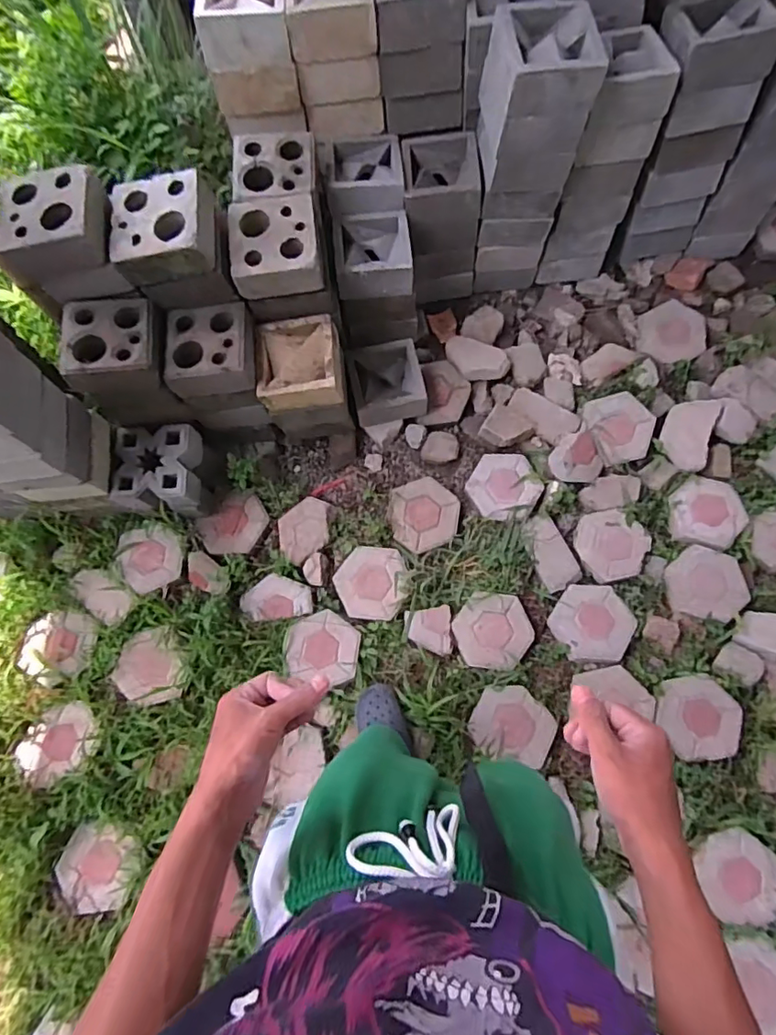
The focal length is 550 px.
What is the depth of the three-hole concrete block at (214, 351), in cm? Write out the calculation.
Endpoints: (209, 307), (209, 397)
Actual span ≈ 22.4 cm
Apparent span = 397 - 307 = 90 px
Depth = focal length × actual span / apparent span = 550 × 22.4 / 90 = 136.9 cm
